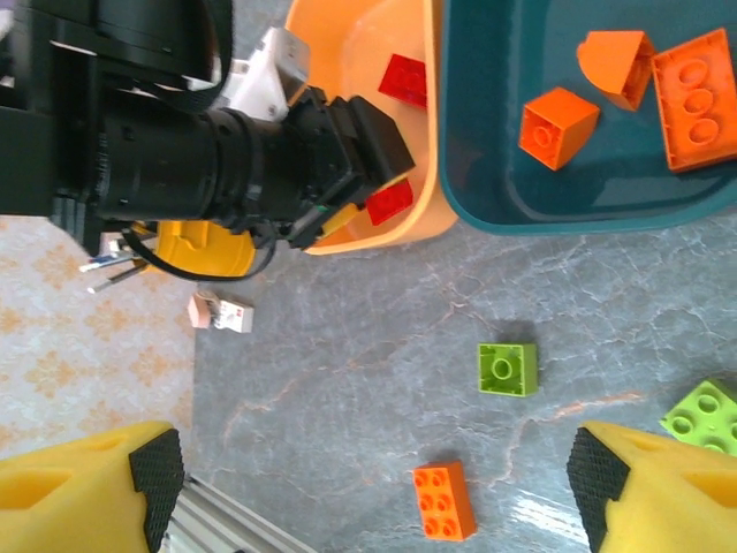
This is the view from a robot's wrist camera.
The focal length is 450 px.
Q: Considering the small square orange plastic brick seen at [443, 500] and the dark teal shallow plastic tub seen at [508, 48], which is farther from the gripper's fingertip position?
A: dark teal shallow plastic tub
Q: Which sideways move, left or right, gets the gripper away from the green lego seen at [508, 365]?
A: left
Q: The dark teal shallow plastic tub seen at [508, 48] doesn't move. Which direction in the frame, up or down, does the green lego seen at [508, 365] have to travel to reach it?
A: up
